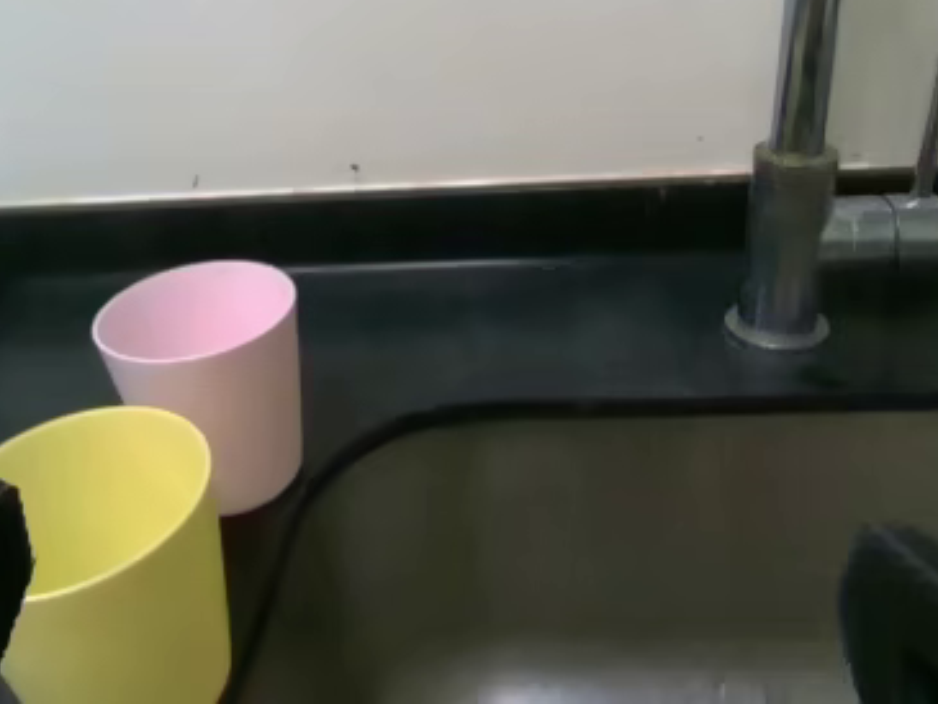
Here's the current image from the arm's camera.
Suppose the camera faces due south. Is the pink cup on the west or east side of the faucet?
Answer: East.
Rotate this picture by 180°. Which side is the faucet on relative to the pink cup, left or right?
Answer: Left.
